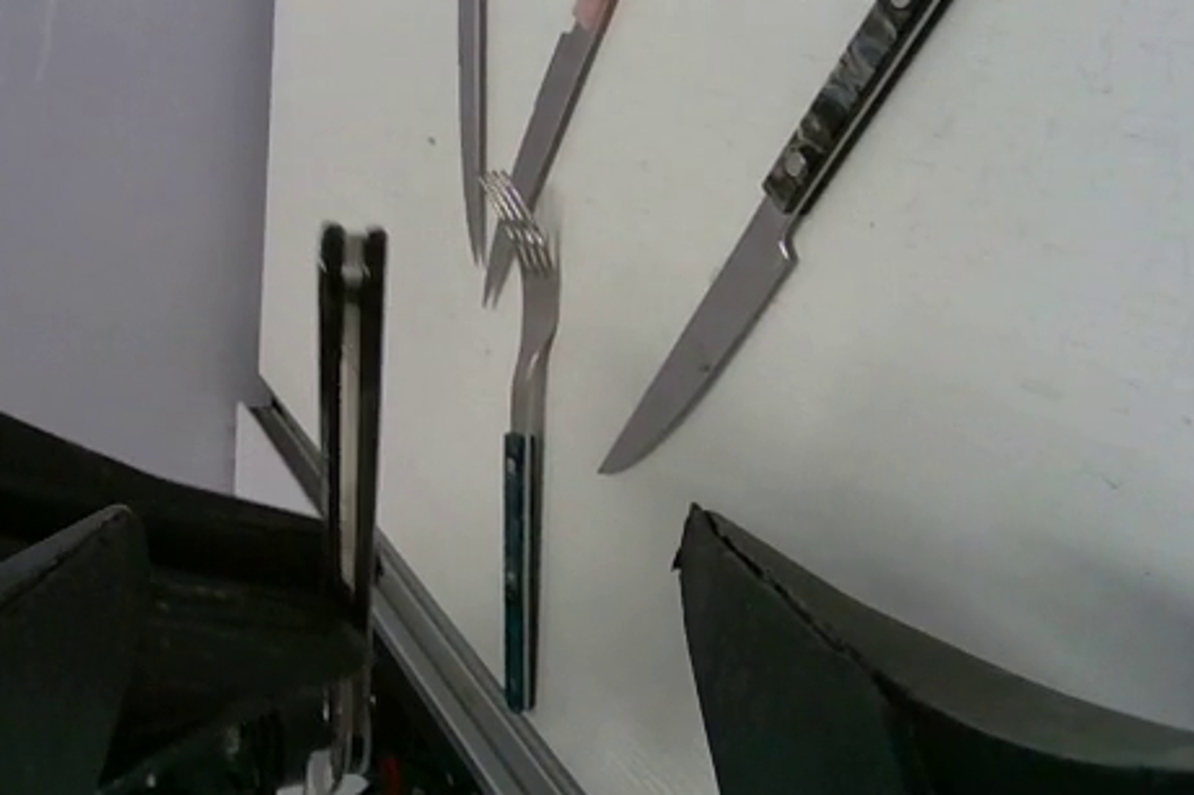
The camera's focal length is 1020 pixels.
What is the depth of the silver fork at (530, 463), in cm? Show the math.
Actual size ~ 17.4 cm
Edge pixels: (520, 191), (538, 639)
Apparent size = sqrt((538 - 520)**2 + (639 - 191)**2) = 448 px
Depth = focal length * actual size / apparent size = 1020 * 17.4 / 448 = 39.6 cm
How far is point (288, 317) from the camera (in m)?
0.664
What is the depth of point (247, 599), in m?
0.169
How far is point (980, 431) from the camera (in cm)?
22.2
